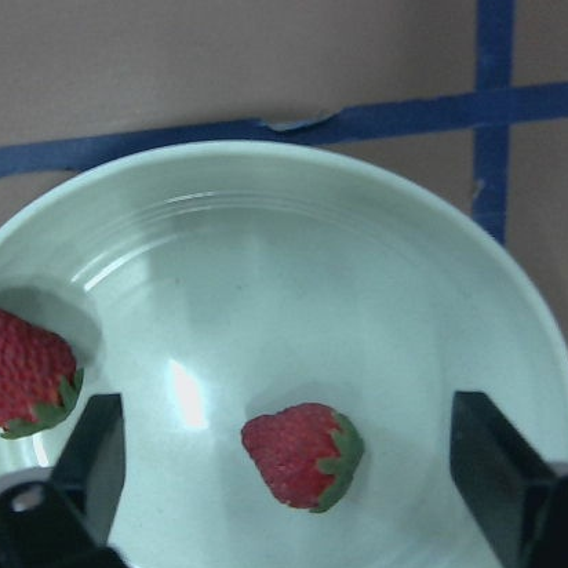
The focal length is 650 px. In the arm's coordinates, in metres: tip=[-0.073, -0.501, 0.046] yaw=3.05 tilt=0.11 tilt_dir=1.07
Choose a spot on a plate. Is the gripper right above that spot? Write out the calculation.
Plate: at (225, 284)
Spot straight below the gripper: (287, 347)
Error right in the picture ≈ -0.018 m
Error up in the picture ≈ 0.020 m
Picture right, in the arm's axes = (cos(yaw), sin(yaw)) = (cos(3.05), sin(3.05)) = (-0.996, 0.091)
Picture up, in the arm's axes = (-sin(yaw), cos(yaw)) = (-0.091, -0.996)
Move = error right × picture right + error up × picture up = -0.018 × (-0.996, 0.091) + 0.020 × (-0.091, -0.996) = (0.016, -0.022) m
Target = tip + move = (-0.073, -0.501) + (0.016, -0.022) = (-0.057, -0.523) m
Length of the move = √(0.016² + (-0.022)²) = 0.027 m
Lined up (within 0.02 m)? 0.027 ≥ 0.02, so no
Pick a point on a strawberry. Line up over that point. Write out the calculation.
Strawberry: at (24, 382)
Spot straight below the gripper: (287, 347)
Error right in the picture ≈ -0.075 m
Error up in the picture ≈ -0.003 m
Picture right, in the arm's axes = (cos(yaw), sin(yaw)) = (cos(3.05), sin(3.05)) = (-0.996, 0.091)
Picture up, in the arm's axes = (-sin(yaw), cos(yaw)) = (-0.091, -0.996)
Move = error right × picture right + error up × picture up = -0.075 × (-0.996, 0.091) + (-0.003) × (-0.091, -0.996) = (0.075, -0.004) m
Target = tip + move = (-0.073, -0.501) + (0.075, -0.004) = (0.002, -0.505) m
Length of the move = √(0.075² + (-0.004)²) = 0.075 m
Lined up before the move (within 0.02 m)? 0.075 ≥ 0.02, so no
